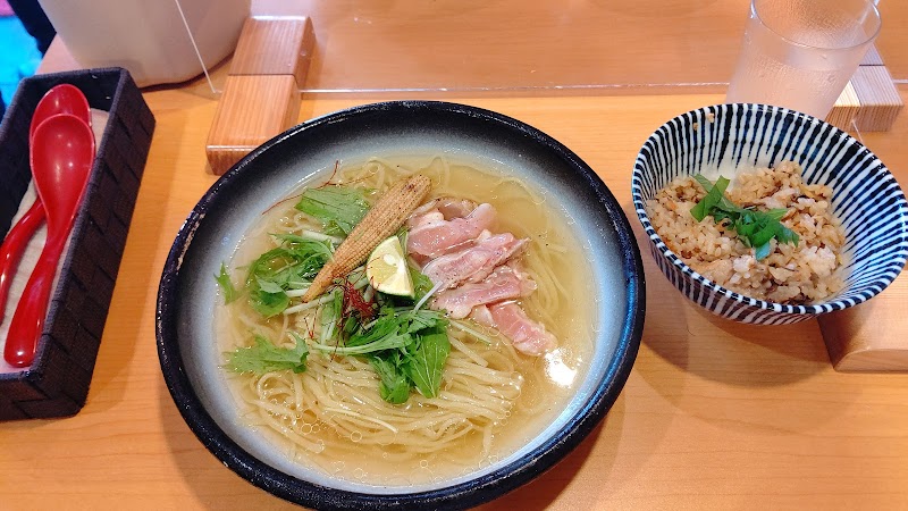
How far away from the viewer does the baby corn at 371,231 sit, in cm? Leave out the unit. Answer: 38.8
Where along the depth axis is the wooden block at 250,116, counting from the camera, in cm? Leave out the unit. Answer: 46.3
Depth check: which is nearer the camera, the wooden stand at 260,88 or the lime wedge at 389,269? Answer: lime wedge
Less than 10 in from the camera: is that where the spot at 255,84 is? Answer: No
